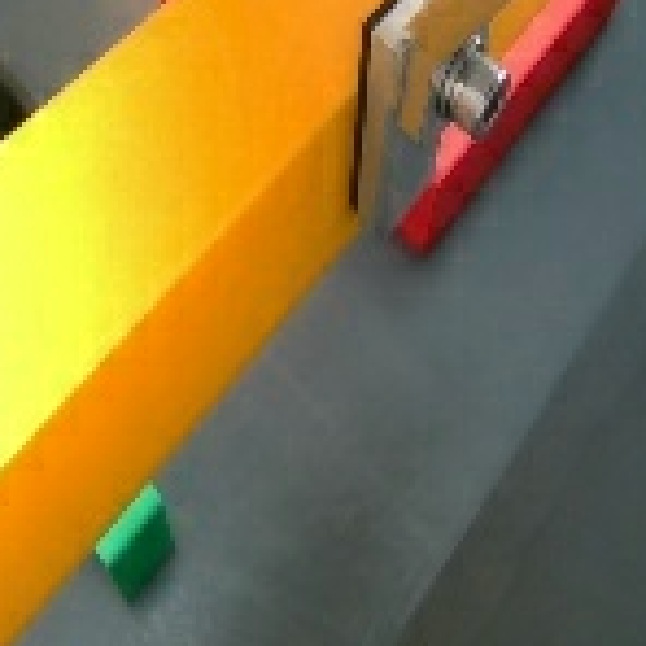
(1) How much distance separates the camera from point (368, 325)? Measure in cm. Answer in JSON.
Solution: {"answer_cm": 38.3}
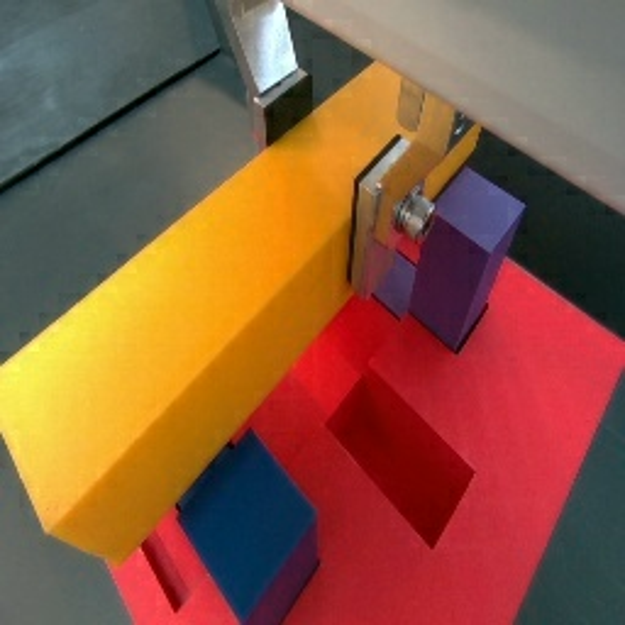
(2) How much distance separates the camera from point (313, 345)? Measure in cm. Answer in JSON.
Solution: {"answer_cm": 21.4}
